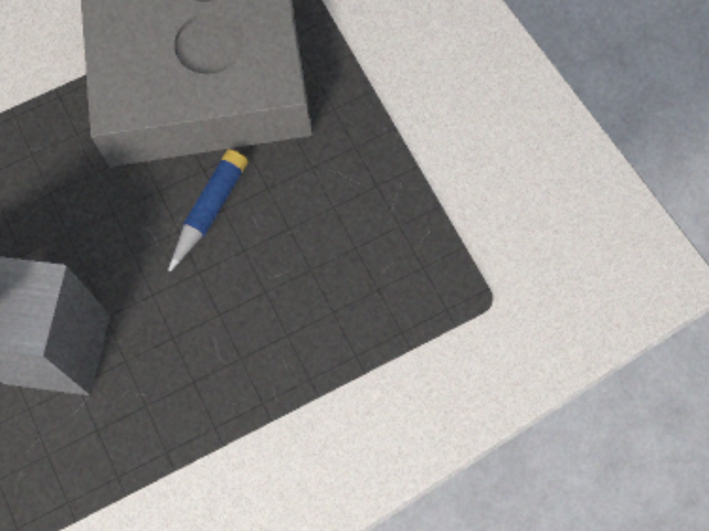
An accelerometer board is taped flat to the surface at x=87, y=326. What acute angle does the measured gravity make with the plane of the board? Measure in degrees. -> 0
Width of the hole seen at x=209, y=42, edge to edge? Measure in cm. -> 4.9
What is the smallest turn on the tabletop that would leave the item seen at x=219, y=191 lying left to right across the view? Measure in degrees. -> 63
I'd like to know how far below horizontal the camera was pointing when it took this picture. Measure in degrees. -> 70
